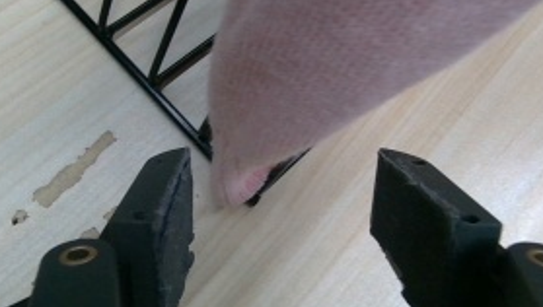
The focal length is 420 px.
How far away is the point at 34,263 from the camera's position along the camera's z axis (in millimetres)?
151

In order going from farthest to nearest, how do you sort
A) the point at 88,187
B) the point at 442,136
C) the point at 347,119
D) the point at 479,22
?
the point at 442,136, the point at 88,187, the point at 347,119, the point at 479,22

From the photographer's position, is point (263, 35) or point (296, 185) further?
point (296, 185)

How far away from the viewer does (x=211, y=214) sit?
16.8 cm

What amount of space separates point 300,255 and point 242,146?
0.234 ft

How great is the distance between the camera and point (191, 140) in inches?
6.90

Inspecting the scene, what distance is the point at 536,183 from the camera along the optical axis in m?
0.20

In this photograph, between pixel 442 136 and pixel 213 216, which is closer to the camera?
pixel 213 216

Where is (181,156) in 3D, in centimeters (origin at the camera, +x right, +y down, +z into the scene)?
(-2.2, 0.1, 10.1)

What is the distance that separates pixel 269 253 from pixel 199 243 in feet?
0.09

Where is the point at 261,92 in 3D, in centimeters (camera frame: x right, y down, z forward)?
(-0.2, -1.4, 9.8)

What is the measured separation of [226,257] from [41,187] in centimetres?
7.7

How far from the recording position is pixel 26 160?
0.16 meters

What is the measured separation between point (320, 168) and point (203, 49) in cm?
7.4

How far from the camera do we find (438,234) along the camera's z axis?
78 mm

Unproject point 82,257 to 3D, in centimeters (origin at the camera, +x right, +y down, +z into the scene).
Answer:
(-3.1, 1.7, 6.8)

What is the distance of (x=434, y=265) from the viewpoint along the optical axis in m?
0.08

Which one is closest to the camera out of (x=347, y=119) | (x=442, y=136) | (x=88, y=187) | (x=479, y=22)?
(x=479, y=22)

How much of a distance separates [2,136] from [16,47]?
4.1 centimetres

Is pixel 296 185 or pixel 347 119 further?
pixel 296 185

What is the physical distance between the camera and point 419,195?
0.09 m

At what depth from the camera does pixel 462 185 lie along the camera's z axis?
189 millimetres

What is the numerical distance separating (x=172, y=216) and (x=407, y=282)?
0.168 feet
